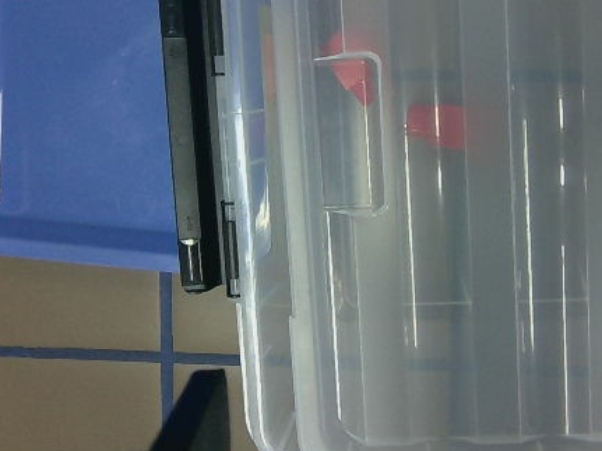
lateral/vertical alignment correction for the handle @ (193, 131)
[A] 11.1 centimetres right and 4.4 centimetres down
[B] 11.1 centimetres left and 4.4 centimetres up
[C] 11.1 centimetres left and 4.4 centimetres down
[D] 11.1 centimetres right and 4.4 centimetres up
B
From this vantage point, how far off is the handle @ (193, 131)?
[A] 35.4 centimetres
[B] 19.0 centimetres
[C] 10.2 centimetres
A
